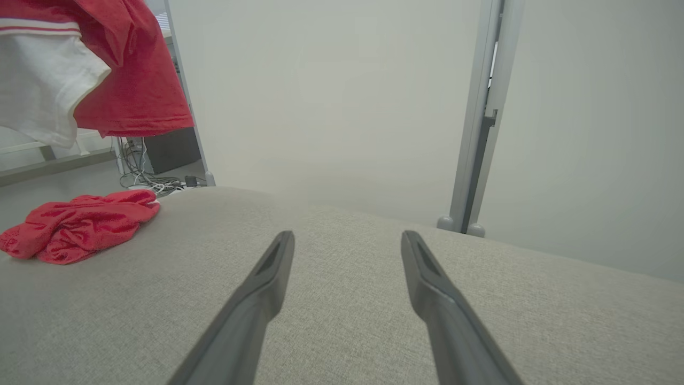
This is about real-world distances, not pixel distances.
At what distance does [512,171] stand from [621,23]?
11.24 inches

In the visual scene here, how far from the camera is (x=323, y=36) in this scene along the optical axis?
2.123 ft

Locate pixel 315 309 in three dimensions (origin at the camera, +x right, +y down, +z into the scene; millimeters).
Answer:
(-23, 83, 230)

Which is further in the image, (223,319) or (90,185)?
(90,185)

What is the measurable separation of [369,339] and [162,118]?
0.386 metres

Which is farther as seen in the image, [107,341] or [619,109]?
[619,109]

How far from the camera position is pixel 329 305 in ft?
0.767

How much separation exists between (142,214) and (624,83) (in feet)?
2.624

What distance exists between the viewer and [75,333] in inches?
8.62

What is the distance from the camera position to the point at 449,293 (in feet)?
0.245

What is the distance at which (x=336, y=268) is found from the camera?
282 mm

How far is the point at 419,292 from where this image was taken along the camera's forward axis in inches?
3.19

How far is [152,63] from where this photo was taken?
1.086 ft

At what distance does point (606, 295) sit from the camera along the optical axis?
0.805 ft

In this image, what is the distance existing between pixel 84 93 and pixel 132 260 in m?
0.191

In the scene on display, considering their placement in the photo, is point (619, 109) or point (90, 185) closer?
point (619, 109)

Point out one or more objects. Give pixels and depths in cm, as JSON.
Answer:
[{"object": "hanging cloth", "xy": [128, 69], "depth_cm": 31.7}, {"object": "table", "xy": [348, 236], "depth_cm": 35.2}]

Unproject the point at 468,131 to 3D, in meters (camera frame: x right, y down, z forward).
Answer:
(0.279, -0.182, 0.577)
